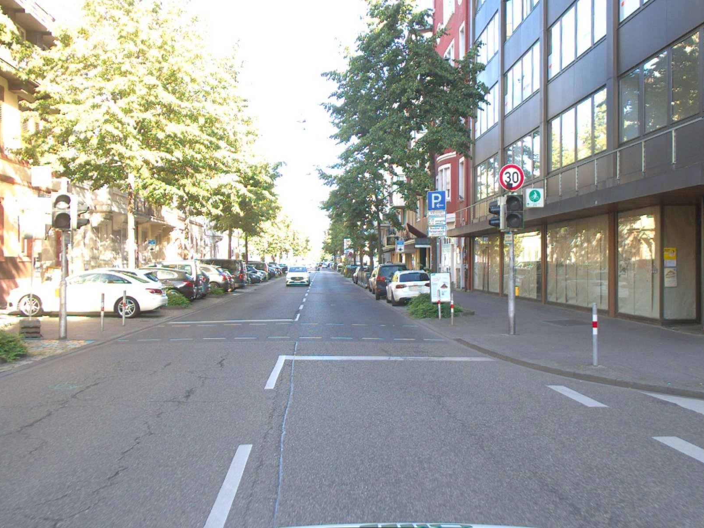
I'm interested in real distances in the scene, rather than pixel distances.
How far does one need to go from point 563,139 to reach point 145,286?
15.1 m

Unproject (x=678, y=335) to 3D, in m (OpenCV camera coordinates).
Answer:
(7.00, 1.45, 15.01)

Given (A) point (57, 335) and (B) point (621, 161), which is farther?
(B) point (621, 161)

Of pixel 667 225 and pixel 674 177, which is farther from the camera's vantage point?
pixel 667 225

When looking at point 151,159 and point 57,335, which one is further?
point 151,159

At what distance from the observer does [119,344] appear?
599 inches

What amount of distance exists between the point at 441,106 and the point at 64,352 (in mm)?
15468

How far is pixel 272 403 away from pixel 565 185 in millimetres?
17540

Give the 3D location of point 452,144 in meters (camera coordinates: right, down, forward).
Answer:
(3.23, -3.65, 22.57)

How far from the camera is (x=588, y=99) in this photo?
70.1ft

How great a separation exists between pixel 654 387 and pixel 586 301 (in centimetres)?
1238

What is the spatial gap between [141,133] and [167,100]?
4132mm

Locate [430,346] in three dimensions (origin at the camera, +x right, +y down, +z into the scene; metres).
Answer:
(1.65, 1.63, 14.83)

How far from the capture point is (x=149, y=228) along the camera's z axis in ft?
163

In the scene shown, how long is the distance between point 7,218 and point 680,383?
25.3m

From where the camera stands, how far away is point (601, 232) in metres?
20.3

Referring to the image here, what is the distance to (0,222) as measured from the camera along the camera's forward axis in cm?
2709

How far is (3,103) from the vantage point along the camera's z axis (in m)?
27.1

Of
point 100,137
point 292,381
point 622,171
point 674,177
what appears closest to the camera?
point 292,381

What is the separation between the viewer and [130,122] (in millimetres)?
23804

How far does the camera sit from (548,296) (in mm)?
25024

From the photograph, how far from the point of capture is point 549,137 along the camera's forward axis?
25031 mm

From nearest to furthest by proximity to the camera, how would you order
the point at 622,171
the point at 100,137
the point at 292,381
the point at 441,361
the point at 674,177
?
1. the point at 292,381
2. the point at 441,361
3. the point at 674,177
4. the point at 622,171
5. the point at 100,137
